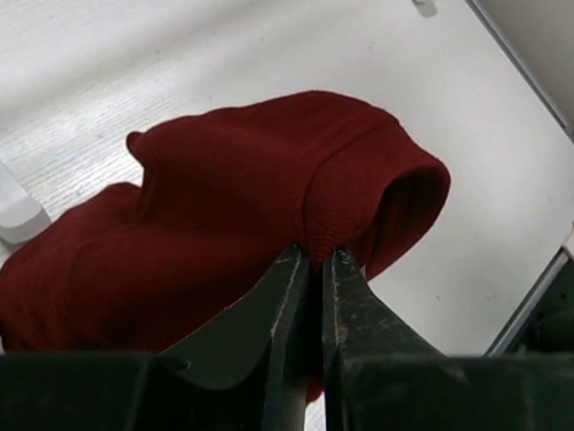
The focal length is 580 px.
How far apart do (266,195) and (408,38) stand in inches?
20.63

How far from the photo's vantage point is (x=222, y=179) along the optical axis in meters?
0.174

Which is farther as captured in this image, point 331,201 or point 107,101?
point 107,101

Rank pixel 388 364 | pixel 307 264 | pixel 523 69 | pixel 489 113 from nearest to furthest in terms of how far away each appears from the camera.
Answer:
pixel 388 364
pixel 307 264
pixel 489 113
pixel 523 69

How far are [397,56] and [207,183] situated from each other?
486 millimetres

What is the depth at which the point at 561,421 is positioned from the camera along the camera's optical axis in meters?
0.031

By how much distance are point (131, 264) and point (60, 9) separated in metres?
0.369

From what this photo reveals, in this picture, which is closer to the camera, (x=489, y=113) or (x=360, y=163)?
(x=360, y=163)

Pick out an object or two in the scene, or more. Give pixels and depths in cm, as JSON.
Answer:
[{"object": "t-shirt", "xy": [219, 200], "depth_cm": 17.6}]

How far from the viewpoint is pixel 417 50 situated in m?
0.628

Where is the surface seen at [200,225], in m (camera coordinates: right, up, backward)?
(-0.027, -0.003, -0.183)

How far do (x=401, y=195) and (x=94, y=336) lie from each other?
0.373 feet

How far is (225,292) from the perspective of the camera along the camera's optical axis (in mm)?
173

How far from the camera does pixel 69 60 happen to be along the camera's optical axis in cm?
46.9

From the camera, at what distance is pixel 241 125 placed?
189 mm

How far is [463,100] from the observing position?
63.5cm

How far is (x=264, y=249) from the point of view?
0.536 feet

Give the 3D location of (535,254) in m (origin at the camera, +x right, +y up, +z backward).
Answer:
(0.275, -0.043, -0.615)
